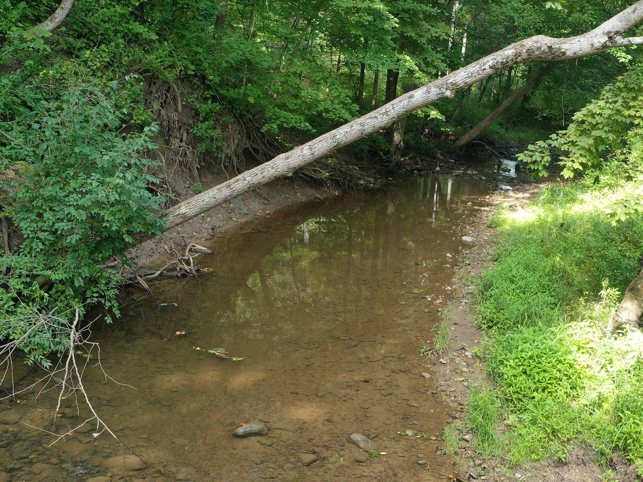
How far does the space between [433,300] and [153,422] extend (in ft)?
15.0

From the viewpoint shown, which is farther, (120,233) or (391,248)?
(391,248)

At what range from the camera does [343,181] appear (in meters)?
15.3

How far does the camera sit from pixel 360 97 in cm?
1788

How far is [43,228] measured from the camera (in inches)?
227

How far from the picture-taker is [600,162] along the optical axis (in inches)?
246

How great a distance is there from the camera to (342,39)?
13717 mm

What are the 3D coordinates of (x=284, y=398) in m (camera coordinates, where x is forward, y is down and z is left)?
(5.51, 1.70, 0.40)

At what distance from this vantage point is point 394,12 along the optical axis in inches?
556

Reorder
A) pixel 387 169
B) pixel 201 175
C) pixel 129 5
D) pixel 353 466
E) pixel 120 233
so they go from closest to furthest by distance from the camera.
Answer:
pixel 353 466 → pixel 120 233 → pixel 129 5 → pixel 201 175 → pixel 387 169

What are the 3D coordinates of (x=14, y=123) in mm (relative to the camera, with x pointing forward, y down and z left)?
(6156, -1393, 3630)

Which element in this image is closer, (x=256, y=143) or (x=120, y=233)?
(x=120, y=233)

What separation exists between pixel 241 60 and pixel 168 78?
6.88ft

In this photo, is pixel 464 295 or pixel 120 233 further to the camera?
pixel 464 295

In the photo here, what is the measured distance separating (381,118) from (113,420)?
489 centimetres

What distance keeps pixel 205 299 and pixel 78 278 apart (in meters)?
2.38

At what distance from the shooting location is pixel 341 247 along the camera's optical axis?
1063 centimetres

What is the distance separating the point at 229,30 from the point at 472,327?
27.1ft

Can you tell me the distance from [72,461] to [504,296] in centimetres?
547

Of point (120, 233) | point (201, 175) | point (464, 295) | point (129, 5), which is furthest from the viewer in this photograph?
point (201, 175)

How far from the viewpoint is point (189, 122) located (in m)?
11.0

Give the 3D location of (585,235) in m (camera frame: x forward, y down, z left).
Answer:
(8.52, -0.09, -4.48)

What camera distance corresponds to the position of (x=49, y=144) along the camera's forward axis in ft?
19.0
